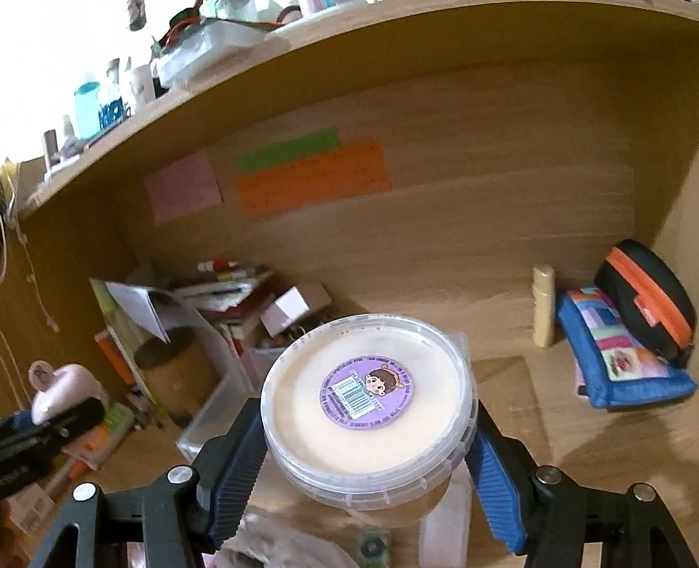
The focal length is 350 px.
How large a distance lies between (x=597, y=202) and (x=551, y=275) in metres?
0.120

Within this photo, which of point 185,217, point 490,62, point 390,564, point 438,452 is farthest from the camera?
point 185,217

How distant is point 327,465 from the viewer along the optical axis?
8.4 cm

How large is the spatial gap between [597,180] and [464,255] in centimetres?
20.0

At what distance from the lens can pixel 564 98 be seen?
0.997 feet

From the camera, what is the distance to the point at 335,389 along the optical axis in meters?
0.103

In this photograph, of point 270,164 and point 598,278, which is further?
point 270,164

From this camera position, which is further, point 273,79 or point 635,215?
point 635,215

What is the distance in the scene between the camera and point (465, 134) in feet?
1.180

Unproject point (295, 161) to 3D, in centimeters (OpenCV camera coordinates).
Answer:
(-6.9, -15.7, 42.5)

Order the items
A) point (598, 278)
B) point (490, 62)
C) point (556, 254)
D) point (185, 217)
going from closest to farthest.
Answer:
point (490, 62) < point (598, 278) < point (556, 254) < point (185, 217)

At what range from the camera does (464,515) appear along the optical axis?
0.549 ft

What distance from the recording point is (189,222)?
0.500 metres

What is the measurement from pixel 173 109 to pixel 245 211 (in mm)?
264

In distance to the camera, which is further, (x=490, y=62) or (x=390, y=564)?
(x=490, y=62)

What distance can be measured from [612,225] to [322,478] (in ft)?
1.455

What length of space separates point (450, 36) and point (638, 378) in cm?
31.9

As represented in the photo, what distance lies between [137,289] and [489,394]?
401 millimetres

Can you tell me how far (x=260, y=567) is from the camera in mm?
157

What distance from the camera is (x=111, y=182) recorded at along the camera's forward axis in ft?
1.613

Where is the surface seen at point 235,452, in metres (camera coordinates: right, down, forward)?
(-0.030, 0.043, 0.079)

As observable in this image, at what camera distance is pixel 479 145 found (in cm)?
36.1

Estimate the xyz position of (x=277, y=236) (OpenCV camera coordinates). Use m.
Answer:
(-0.099, -0.067, 0.475)
